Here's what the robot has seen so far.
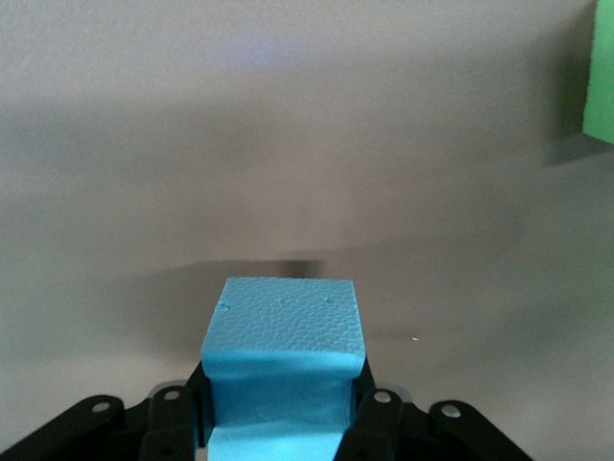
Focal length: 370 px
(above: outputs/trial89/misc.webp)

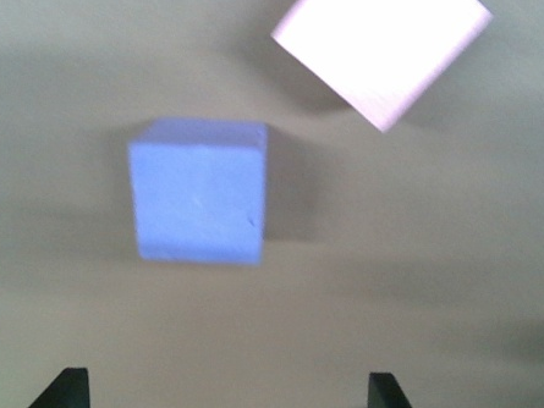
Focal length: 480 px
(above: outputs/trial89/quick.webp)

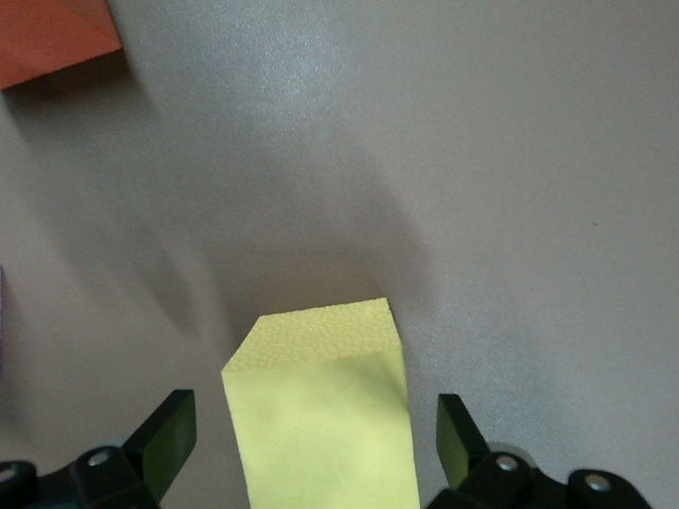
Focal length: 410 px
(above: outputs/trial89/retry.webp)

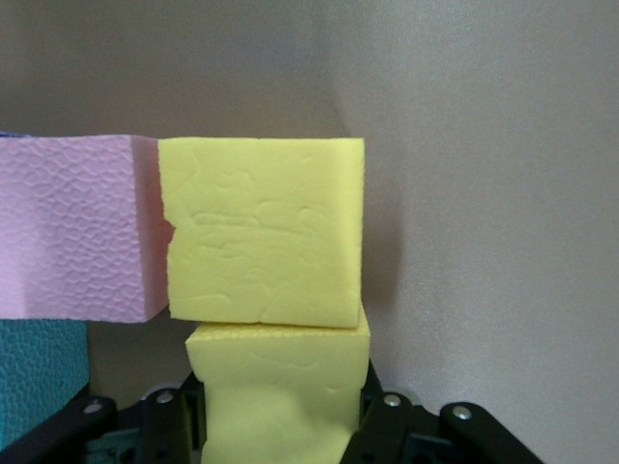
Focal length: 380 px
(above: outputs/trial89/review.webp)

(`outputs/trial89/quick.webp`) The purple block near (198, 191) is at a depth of 22 cm.
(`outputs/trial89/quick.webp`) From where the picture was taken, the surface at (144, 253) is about 23 cm away.
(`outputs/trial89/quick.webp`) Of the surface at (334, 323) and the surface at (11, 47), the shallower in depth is the surface at (11, 47).
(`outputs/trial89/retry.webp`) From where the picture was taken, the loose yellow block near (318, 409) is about 13 cm away.
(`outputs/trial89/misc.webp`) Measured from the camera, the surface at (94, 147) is 17 cm away.
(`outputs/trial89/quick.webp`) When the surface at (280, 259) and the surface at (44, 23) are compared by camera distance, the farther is the surface at (280, 259).
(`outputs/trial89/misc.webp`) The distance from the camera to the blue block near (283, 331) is 13 cm.
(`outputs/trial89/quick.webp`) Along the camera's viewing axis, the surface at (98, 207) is 29 cm out.
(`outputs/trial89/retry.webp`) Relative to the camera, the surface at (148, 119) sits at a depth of 18 cm.
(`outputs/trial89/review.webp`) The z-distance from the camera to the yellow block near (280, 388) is 12 cm.
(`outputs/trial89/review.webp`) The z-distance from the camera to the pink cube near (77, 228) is 12 cm.
